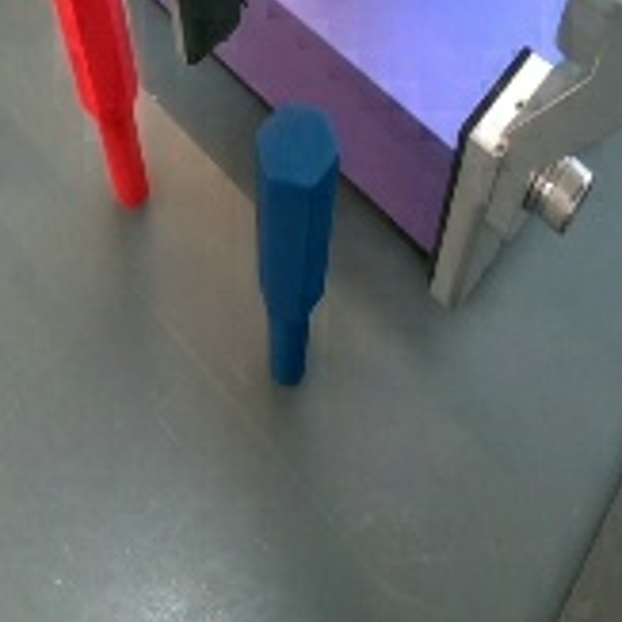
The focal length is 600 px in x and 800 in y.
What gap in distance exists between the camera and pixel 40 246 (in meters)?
0.25

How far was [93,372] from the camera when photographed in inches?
9.24

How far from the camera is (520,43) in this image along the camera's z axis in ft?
0.79

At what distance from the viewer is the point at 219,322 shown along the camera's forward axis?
9.71 inches

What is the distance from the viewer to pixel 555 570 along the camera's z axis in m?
0.22

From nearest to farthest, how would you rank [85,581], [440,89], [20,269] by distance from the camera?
[85,581] → [440,89] → [20,269]

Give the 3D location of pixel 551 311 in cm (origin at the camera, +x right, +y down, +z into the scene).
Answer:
(10.3, 0.0, 25.9)

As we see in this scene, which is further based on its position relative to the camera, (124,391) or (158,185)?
(158,185)

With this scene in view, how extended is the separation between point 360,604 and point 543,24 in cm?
18.8

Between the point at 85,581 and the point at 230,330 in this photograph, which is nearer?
the point at 85,581

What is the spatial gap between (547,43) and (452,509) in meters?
0.14

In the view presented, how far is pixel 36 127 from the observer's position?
0.28m

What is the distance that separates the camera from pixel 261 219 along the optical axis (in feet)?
0.55

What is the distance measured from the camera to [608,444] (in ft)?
0.78

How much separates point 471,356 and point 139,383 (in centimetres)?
13.4

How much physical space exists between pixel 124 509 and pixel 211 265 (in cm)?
8.4

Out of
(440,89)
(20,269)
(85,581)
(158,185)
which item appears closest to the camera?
(85,581)

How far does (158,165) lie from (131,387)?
0.09 metres

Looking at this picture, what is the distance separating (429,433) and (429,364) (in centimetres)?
2.2

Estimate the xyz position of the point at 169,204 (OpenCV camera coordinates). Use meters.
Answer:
(-0.064, -0.037, 0.267)

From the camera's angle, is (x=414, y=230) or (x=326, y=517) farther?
(x=414, y=230)

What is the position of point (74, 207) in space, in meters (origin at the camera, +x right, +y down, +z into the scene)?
(-0.107, -0.035, 0.263)

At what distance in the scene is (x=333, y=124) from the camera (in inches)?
10.21
